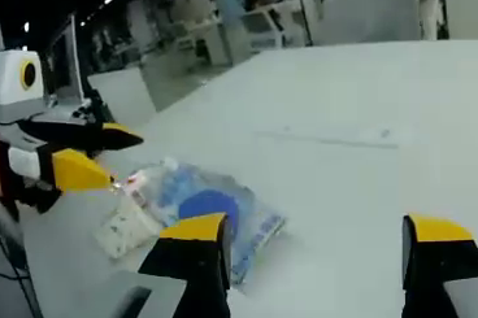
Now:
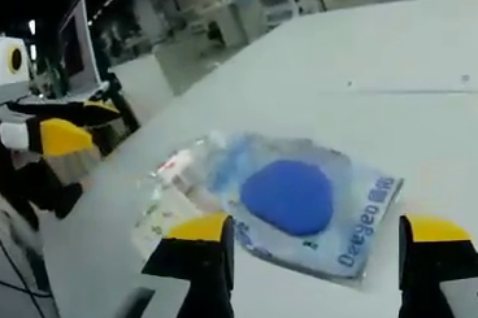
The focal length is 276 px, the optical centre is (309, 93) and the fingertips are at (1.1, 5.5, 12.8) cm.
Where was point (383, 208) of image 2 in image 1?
[267, 237]
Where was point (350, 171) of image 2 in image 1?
[252, 206]
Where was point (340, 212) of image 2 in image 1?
[240, 235]
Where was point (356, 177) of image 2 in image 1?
[255, 211]
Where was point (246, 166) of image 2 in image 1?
[185, 191]
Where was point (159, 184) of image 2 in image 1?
[121, 196]
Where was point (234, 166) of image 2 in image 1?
[176, 190]
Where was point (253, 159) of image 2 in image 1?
[192, 185]
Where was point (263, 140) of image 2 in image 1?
[199, 172]
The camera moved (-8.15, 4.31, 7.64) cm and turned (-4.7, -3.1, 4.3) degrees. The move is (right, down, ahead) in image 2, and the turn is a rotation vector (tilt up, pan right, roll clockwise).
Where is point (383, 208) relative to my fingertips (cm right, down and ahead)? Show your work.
Match in image 1: (267, 237)
Lens distortion: too large to triangulate
Depth: about 20.6 cm
Right of the camera: about 6.1 cm
Down from the camera: about 9.4 cm
Offset = (right, down, depth) - fingertips = (6.1, 9.4, 20.6) - (1.1, 5.5, 12.8) = (5.0, 3.9, 7.8) cm
If I closed now, would that point be between the fingertips? no
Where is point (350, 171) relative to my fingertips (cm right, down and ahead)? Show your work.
Match in image 1: (252, 206)
Lens distortion: too large to triangulate
Depth: about 25.4 cm
Right of the camera: about 3.9 cm
Down from the camera: about 7.5 cm
Offset = (right, down, depth) - fingertips = (3.9, 7.5, 25.4) - (1.1, 5.5, 12.8) = (2.8, 2.0, 12.6) cm
If I closed now, would that point be between the fingertips? no
